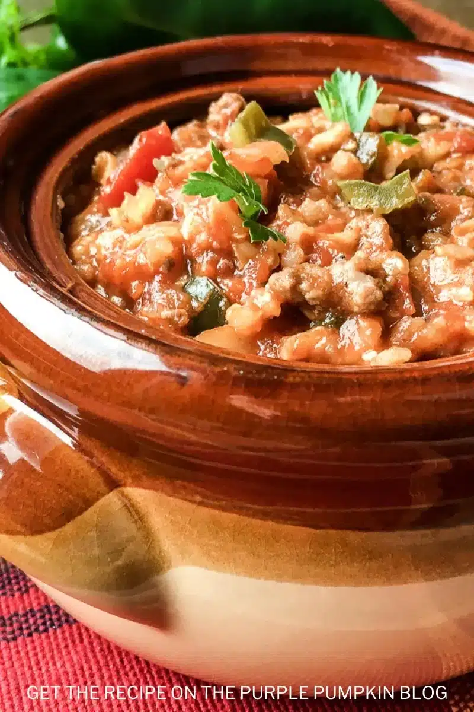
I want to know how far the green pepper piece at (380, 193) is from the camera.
244 millimetres
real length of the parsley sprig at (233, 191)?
24 millimetres
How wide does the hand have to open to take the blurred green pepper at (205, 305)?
8 millimetres
